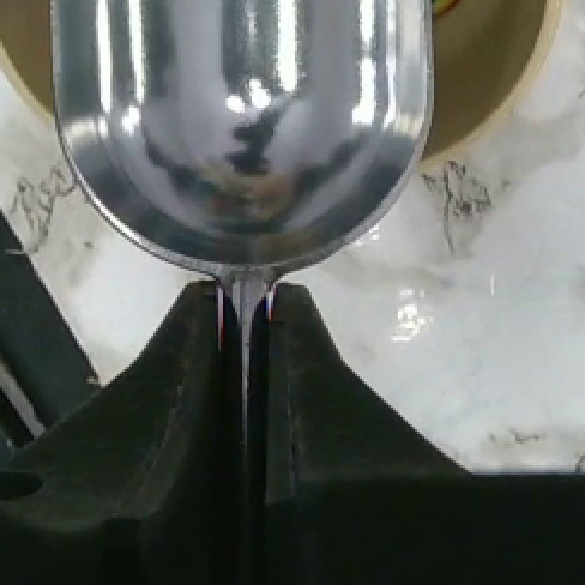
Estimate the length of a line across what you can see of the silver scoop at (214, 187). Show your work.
True size ≈ 4.5 cm
Endpoints: (84, 190), (403, 183)
Apparent size = √((403 − 84)² + (190 − 183)²) = 319 px
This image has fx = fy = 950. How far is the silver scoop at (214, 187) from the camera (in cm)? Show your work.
Depth = focal length × true size ÷ apparent size = 950 × 4.5 ÷ 319 = 13.4 cm
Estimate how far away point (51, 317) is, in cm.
26.0
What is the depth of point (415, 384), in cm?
25.3
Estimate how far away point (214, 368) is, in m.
0.106
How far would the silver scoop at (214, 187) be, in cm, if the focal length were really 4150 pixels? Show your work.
Depth = focal length × true size ÷ apparent size = 4150 × 4.5 ÷ 319 = 58.5 cm
